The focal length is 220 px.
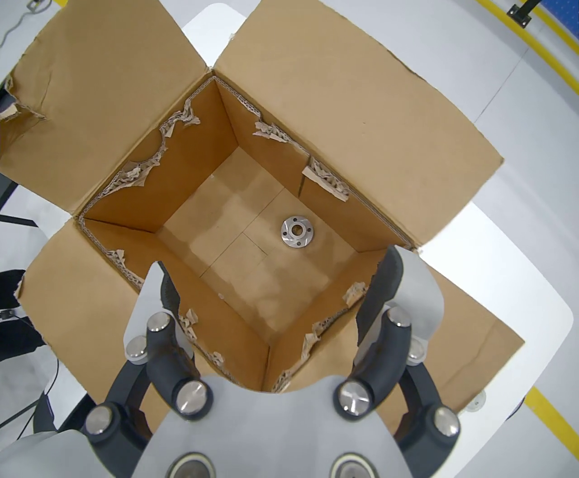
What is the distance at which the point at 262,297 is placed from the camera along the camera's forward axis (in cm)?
38.3

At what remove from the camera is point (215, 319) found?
308mm

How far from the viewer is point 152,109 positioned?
233 millimetres

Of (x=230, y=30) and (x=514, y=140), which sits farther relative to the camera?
(x=514, y=140)

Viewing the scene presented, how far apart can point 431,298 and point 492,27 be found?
206.3cm

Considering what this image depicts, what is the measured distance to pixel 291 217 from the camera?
387mm

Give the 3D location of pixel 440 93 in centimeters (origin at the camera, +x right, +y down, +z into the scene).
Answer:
(15.9, -14.9, 21.0)

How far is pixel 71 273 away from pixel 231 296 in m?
0.218

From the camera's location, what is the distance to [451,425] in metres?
0.059

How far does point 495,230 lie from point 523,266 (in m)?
0.086

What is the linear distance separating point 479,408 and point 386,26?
1666 mm

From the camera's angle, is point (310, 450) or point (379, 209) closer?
point (310, 450)

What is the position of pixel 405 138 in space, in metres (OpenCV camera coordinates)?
(0.125, -0.104, 0.220)

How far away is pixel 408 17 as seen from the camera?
3.666 feet

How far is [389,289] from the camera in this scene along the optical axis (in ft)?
0.279

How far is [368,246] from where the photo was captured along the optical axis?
325 millimetres

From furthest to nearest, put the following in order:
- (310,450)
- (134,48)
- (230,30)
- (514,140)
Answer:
1. (514,140)
2. (230,30)
3. (134,48)
4. (310,450)

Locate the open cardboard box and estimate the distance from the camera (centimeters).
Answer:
(389, 149), 22.3 centimeters
